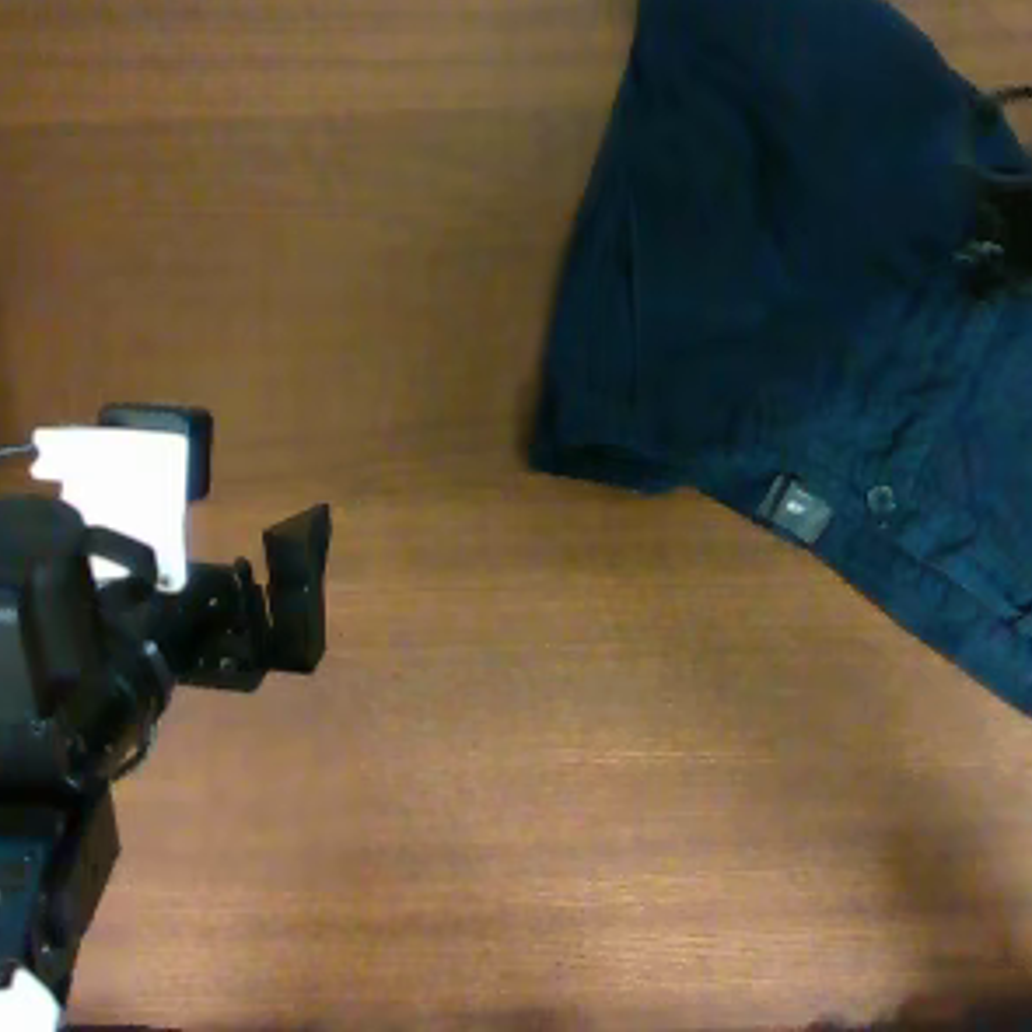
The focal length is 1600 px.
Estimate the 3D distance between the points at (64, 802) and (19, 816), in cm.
1.6
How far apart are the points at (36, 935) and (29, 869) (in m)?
0.022
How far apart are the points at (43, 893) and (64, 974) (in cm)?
4.0
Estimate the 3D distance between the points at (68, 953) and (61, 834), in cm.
4.4
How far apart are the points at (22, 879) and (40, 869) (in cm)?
0.6
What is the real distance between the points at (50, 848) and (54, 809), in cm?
1.4
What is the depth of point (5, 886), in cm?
53.0
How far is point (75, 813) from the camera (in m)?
0.569
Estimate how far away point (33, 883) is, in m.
0.531
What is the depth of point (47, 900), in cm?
54.1
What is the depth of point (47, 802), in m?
0.556
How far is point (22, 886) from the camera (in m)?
0.530
